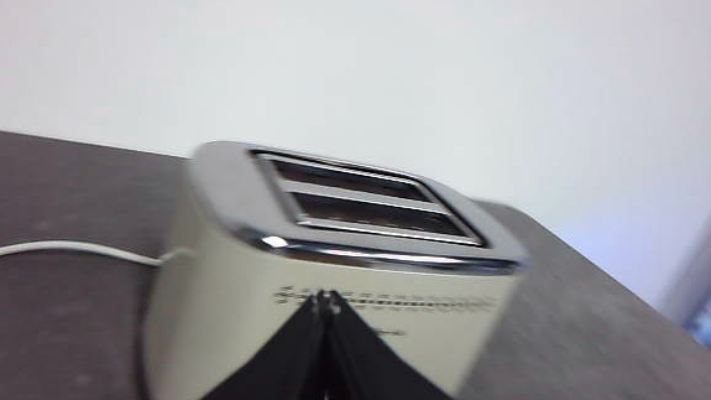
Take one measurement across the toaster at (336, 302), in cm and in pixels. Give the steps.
Physical size ≈ 25.1 cm
Edges: (157, 271), (490, 330)
Size in pixels = √((490 − 157)² + (330 − 271)²) = 338 px
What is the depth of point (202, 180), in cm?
35.7
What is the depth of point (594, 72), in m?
1.038
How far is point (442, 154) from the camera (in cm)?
103.1
